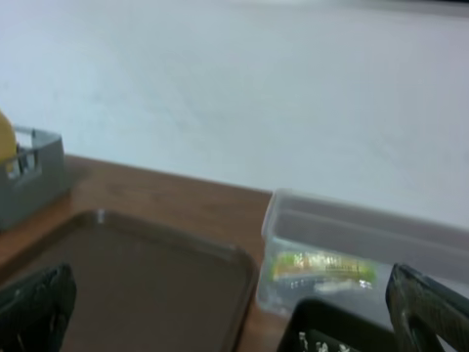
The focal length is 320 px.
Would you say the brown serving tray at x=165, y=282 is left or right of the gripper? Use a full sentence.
Measured against the claw, the brown serving tray at x=165, y=282 lies left.
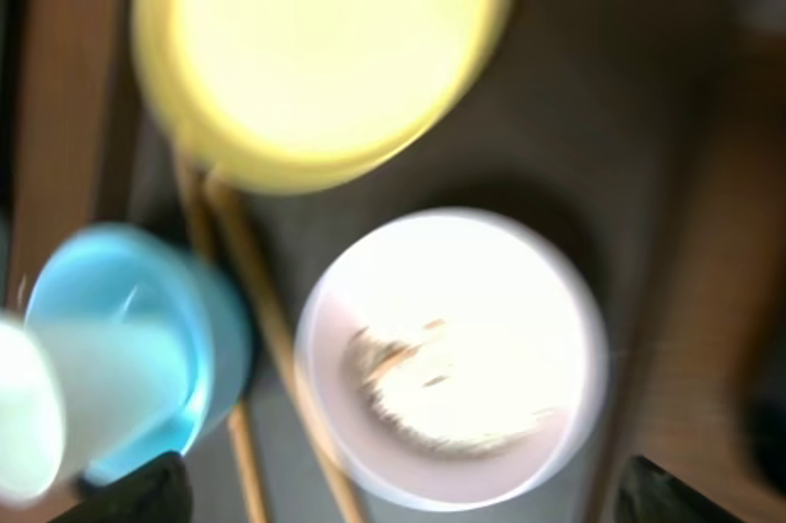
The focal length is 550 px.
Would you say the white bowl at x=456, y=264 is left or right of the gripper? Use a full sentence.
Measured against the claw, the white bowl at x=456, y=264 lies right.
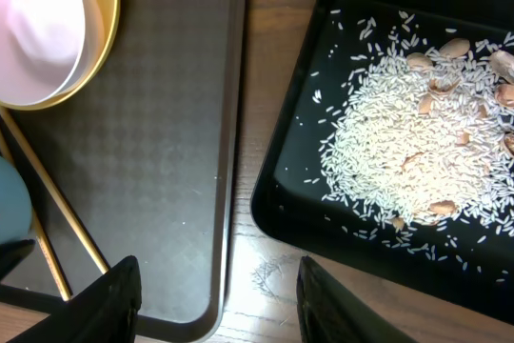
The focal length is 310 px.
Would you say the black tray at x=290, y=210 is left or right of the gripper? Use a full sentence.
Measured against the claw, the black tray at x=290, y=210 lies right.
